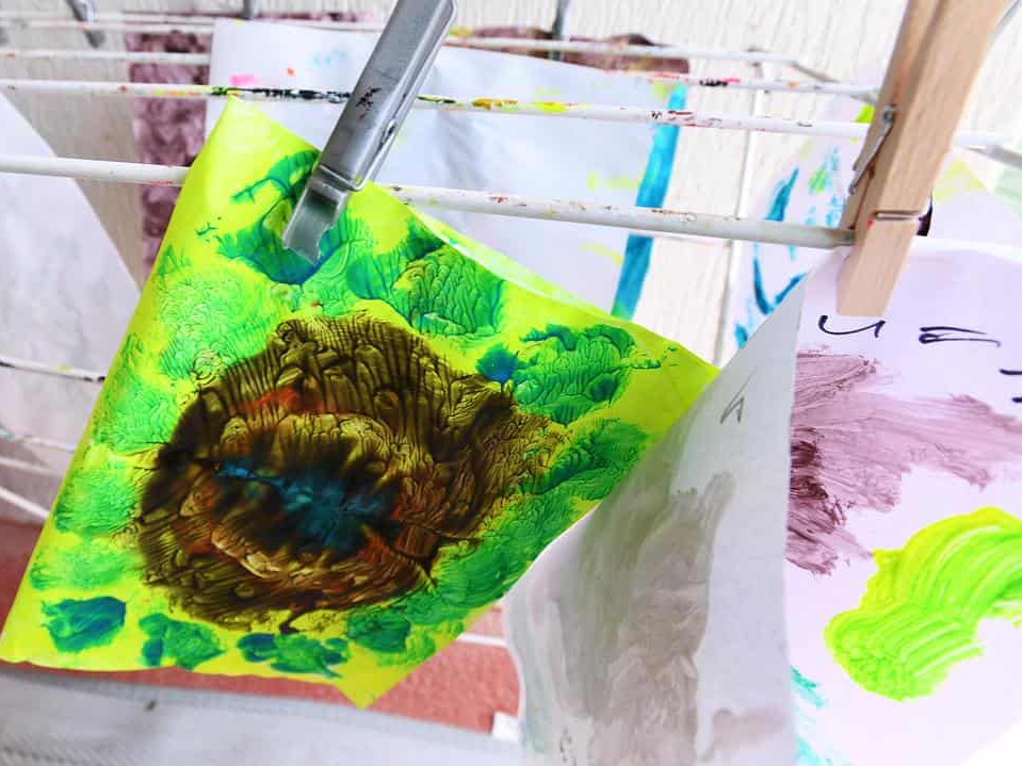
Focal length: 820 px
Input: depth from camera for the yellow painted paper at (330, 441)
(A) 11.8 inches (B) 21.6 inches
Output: (A) 11.8 inches
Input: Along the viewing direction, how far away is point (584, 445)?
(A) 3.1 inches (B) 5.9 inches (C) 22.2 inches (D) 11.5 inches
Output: (D) 11.5 inches
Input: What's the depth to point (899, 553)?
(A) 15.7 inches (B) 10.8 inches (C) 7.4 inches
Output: (B) 10.8 inches
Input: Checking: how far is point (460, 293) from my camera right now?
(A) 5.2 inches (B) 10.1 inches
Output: (B) 10.1 inches
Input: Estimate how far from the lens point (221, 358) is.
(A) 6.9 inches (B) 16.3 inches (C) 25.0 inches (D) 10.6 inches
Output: (D) 10.6 inches
